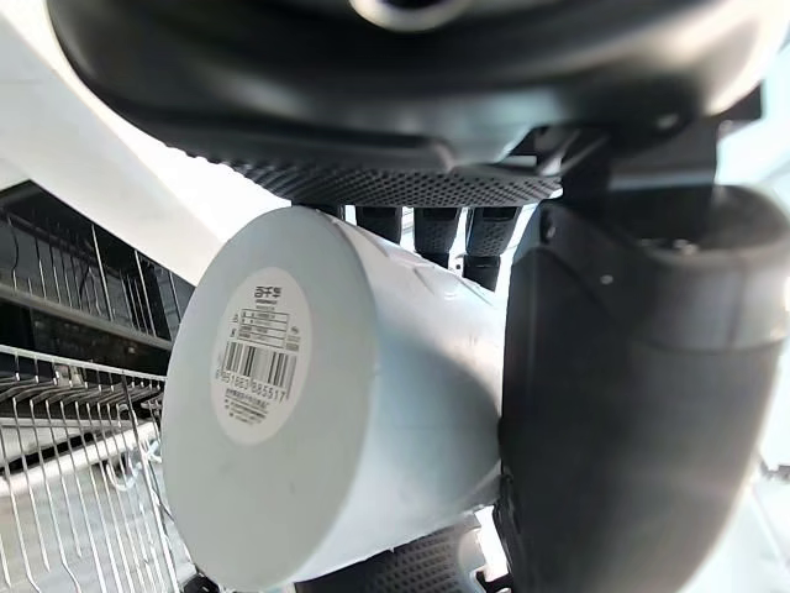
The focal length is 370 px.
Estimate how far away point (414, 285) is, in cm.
6.6
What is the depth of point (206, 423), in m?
0.073
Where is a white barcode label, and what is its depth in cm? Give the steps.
Location: (264, 339)
Opposite edges: (248, 444), (274, 268)
Size in pixels = √((274 - 248)² + (444 - 268)²) = 178 px
True size ≈ 3.2 cm
Distance = focal length · true size / size in pixels = 370 · 3.2 / 178 = 6.7 cm
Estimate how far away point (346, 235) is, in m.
0.063
